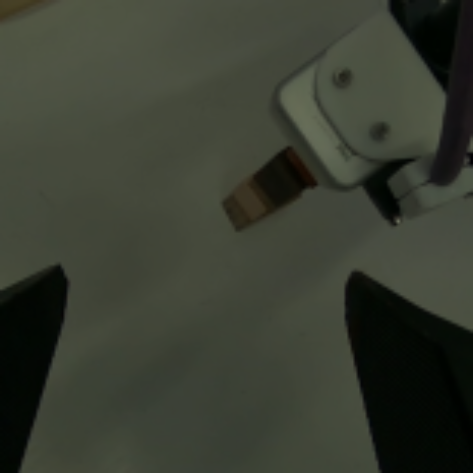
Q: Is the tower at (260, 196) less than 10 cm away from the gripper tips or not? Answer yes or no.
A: no
